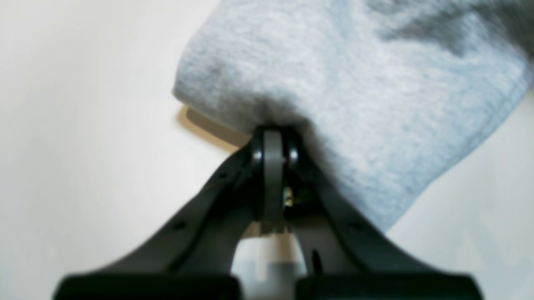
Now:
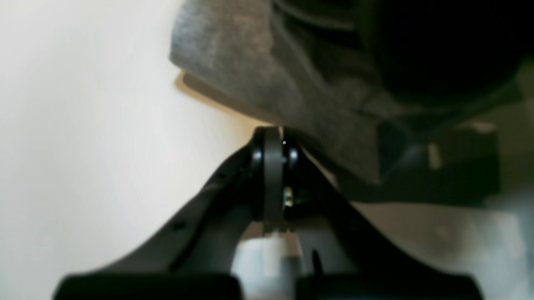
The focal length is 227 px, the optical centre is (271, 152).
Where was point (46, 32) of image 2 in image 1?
[69, 29]
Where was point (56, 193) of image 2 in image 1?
[70, 202]
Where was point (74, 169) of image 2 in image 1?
[92, 178]
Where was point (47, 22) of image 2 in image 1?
[70, 19]
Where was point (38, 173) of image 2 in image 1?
[52, 179]
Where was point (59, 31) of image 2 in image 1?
[83, 29]
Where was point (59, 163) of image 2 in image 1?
[76, 170]
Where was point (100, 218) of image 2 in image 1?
[118, 232]
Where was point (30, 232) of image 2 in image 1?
[39, 243]
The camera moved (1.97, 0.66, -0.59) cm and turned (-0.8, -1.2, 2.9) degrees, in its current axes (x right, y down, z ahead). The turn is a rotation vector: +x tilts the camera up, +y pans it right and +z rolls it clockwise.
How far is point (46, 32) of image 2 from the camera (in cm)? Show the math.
Match in image 1: (69, 29)
Lens distortion: too large to triangulate
Estimated depth ≈ 13.0 cm
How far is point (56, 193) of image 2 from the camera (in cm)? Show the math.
Match in image 1: (70, 202)
Lens distortion: small
Corrected for the turn = (70, 202) rotated by (0.8, 1.2, -2.9) degrees = (82, 208)
Parallax in x = 82 - 56 = 26 px
Pixels from centre = 82 - 271 = -189 px
Depth = (focal length * move right - pixels from centre * move ahead) / parallax = (227 * 1.97 - (-189) * (-0.59)) / 26 = (447.19 - 111.51) / 26 = 335.68 / 26 = 12.9 cm
